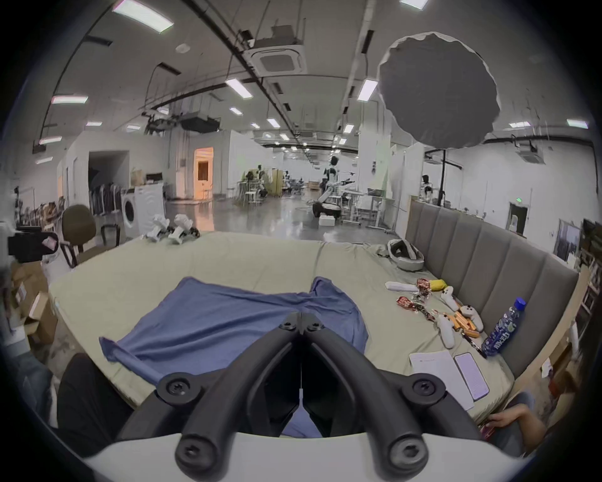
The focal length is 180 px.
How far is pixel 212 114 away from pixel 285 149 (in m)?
3.511

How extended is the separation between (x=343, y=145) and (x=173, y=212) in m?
6.894

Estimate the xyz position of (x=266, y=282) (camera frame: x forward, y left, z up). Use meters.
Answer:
(0.669, 0.133, -0.159)

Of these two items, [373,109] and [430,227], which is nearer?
[430,227]

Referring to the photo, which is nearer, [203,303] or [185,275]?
[203,303]

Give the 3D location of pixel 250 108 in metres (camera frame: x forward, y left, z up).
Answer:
(6.007, 2.117, 5.604)

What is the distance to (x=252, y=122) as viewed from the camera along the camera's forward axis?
6.656 m

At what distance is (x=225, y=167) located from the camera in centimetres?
643.4

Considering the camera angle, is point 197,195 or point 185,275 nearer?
point 185,275

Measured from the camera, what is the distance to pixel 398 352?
1.200ft

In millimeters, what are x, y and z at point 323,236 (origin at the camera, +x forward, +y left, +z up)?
(3054, -380, 79)

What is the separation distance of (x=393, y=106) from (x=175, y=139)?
810.6 cm

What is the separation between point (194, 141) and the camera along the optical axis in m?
6.105

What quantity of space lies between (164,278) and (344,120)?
7910 mm

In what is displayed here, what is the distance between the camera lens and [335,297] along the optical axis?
1.894 feet

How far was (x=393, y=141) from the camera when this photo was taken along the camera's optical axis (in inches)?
216.76

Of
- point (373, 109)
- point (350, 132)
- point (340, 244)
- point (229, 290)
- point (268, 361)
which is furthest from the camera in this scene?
point (350, 132)

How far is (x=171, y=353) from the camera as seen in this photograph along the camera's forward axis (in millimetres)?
298

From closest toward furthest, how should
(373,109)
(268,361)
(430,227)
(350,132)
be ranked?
1. (268,361)
2. (430,227)
3. (373,109)
4. (350,132)

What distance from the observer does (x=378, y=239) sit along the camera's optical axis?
3058 millimetres

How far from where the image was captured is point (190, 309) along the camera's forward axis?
461mm

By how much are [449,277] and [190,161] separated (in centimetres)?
870.7

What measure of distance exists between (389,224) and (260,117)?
22.789ft
